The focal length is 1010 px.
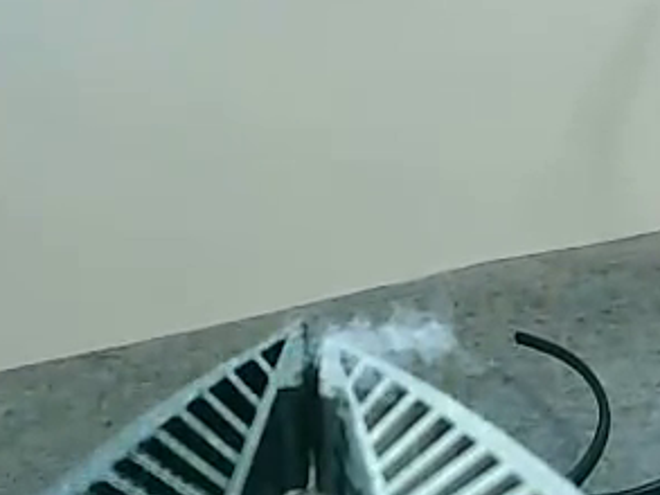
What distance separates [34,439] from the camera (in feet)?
1.34

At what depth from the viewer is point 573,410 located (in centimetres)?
38.1

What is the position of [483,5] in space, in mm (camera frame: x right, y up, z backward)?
(70, 111, -458)

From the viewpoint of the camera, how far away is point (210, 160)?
0.46 m

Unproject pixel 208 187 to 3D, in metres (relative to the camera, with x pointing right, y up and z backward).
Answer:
(-0.055, 0.027, -0.464)

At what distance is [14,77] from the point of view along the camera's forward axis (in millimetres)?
427

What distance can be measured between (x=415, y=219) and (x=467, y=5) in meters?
0.11

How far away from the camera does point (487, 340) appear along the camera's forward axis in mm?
440

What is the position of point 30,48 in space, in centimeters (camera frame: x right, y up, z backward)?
(-12.4, 8.3, -42.3)

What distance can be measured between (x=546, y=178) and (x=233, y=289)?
163mm

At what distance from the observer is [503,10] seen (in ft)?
1.51

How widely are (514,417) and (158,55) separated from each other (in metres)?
0.21

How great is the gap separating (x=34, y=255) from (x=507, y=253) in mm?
228

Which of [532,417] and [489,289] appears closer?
[532,417]

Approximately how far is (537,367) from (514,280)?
0.279 ft

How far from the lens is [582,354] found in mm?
419

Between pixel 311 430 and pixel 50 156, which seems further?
pixel 50 156

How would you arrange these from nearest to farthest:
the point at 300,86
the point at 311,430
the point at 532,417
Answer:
the point at 311,430, the point at 532,417, the point at 300,86

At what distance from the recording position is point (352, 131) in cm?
46.9

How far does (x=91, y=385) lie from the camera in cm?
44.5

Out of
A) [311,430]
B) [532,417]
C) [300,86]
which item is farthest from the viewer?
[300,86]

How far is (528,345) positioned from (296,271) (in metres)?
0.12
